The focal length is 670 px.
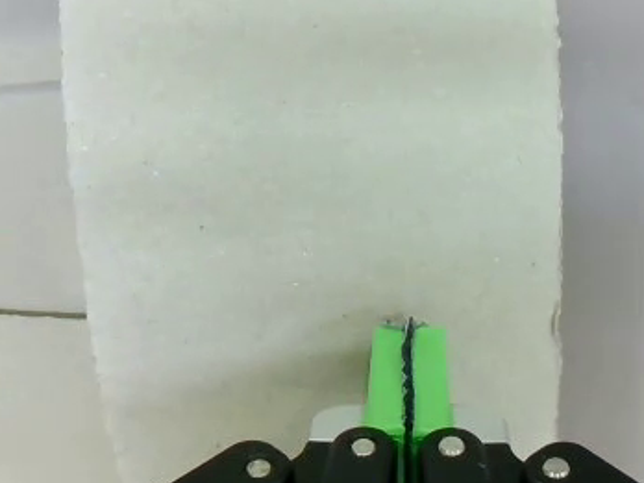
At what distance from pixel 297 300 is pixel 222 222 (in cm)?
2.3

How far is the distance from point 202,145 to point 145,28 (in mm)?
28

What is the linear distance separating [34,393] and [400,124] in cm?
22.2

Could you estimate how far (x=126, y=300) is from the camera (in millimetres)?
152

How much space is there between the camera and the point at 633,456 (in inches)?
9.78

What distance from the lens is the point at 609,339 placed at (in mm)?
239

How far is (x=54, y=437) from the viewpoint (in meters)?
0.281

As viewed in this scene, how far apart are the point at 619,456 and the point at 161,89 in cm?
22.6

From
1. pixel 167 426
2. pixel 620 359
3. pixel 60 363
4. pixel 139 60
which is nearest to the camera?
pixel 139 60

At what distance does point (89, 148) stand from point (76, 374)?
159 millimetres

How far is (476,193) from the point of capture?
0.454ft

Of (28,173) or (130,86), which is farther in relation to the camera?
(28,173)

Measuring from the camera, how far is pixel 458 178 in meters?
0.138

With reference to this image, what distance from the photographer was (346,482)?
3.75 inches

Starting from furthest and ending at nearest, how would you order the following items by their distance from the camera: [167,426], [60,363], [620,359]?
[60,363] → [620,359] → [167,426]

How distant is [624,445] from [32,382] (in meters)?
0.253

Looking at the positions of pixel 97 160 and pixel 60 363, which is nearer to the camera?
pixel 97 160

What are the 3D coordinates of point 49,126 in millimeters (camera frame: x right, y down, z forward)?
(-109, -43, 249)

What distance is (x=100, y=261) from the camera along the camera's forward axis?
0.150 metres

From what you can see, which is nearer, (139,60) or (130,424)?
(139,60)

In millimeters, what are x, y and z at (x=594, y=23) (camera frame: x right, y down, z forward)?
(95, -76, 213)

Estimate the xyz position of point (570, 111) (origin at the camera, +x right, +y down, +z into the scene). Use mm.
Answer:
(87, -45, 222)

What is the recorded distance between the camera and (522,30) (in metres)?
0.129
